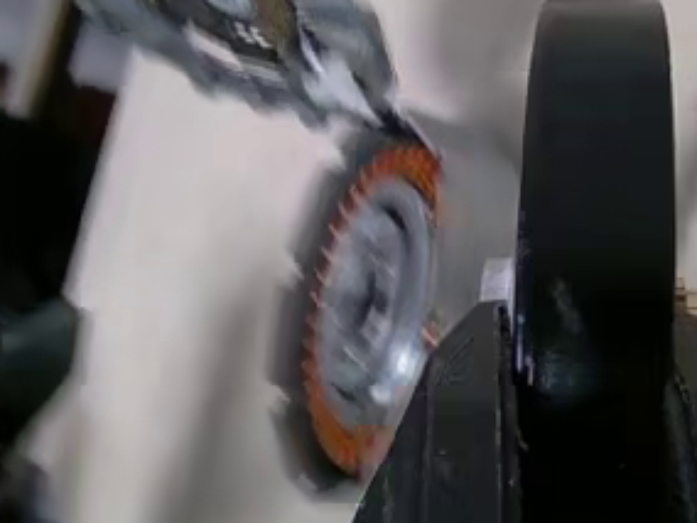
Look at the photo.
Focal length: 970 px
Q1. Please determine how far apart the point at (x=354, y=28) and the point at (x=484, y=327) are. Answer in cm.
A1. Around 12.3 centimeters.

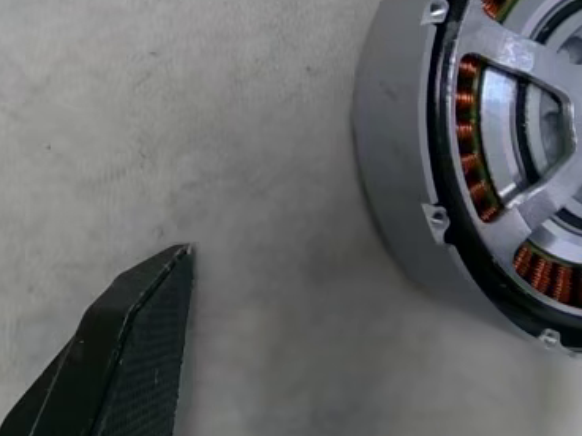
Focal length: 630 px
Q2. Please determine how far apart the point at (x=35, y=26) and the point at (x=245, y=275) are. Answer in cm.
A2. Around 5.3 centimeters.

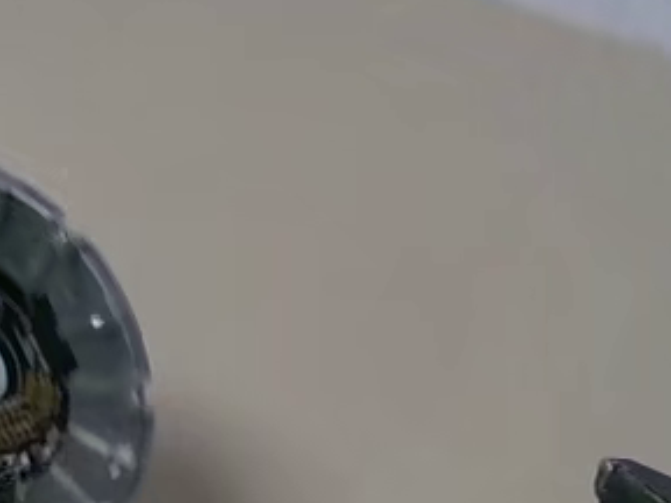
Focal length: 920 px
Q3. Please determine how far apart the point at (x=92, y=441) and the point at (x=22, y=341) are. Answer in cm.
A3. Around 2.5 centimeters.

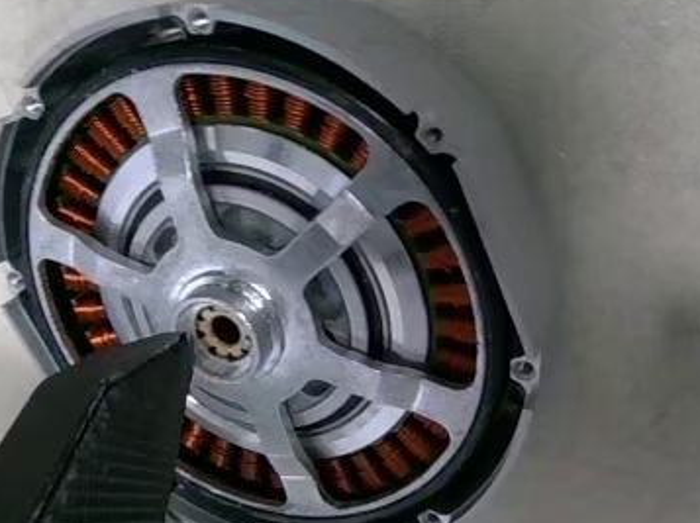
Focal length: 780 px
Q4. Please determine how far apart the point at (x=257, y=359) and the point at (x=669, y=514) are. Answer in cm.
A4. Around 8.1 centimeters.

